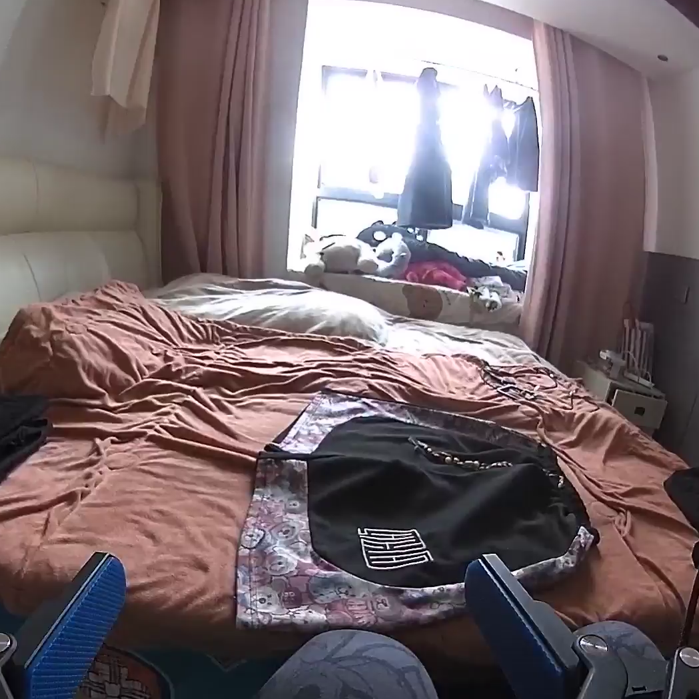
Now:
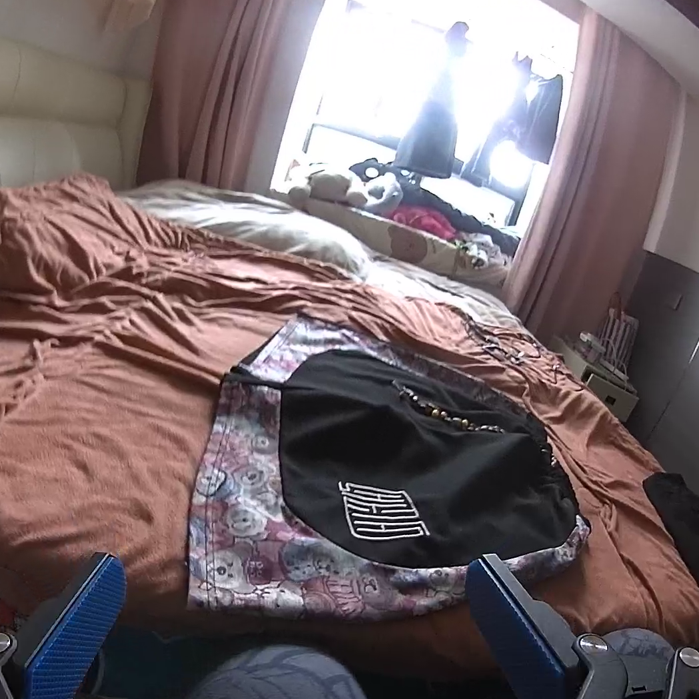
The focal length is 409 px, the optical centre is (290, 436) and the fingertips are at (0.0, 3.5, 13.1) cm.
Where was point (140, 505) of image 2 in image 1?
[197, 559]
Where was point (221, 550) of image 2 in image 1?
[262, 586]
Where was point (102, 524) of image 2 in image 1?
[169, 574]
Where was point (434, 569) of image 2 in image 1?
[438, 586]
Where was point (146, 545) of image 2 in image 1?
[203, 587]
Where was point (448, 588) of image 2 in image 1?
[450, 600]
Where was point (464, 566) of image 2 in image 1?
[465, 578]
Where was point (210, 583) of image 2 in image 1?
[253, 609]
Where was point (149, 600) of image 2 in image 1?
[207, 627]
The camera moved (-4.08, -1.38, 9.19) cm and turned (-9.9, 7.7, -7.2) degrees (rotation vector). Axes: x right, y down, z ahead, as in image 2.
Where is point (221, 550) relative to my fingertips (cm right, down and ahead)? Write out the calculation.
Same point in image 1: (262, 586)
Lens distortion: too large to triangulate
Depth ~ 29.5 cm
Right of the camera ~ -5.2 cm
Down from the camera ~ 8.6 cm
From the fingertips = (right, down, depth) - fingertips = (-5.2, 8.6, 29.5) - (0.0, 3.5, 13.1) = (-5.2, 5.1, 16.4) cm
Between the fingers? no
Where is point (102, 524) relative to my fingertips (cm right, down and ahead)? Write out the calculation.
Same point in image 1: (169, 574)
Lens distortion: too large to triangulate
Depth ~ 29.1 cm
Right of the camera ~ -14.7 cm
Down from the camera ~ 6.8 cm
From the fingertips = (right, down, depth) - fingertips = (-14.7, 6.8, 29.1) - (0.0, 3.5, 13.1) = (-14.7, 3.3, 16.0) cm
Between the fingers? no
